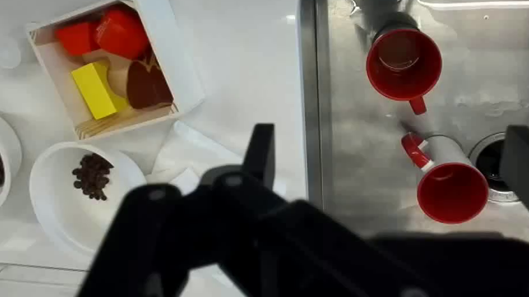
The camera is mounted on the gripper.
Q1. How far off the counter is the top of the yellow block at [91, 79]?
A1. Its top is 4.0 cm up.

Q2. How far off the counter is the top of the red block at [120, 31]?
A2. Its top is 5.6 cm up.

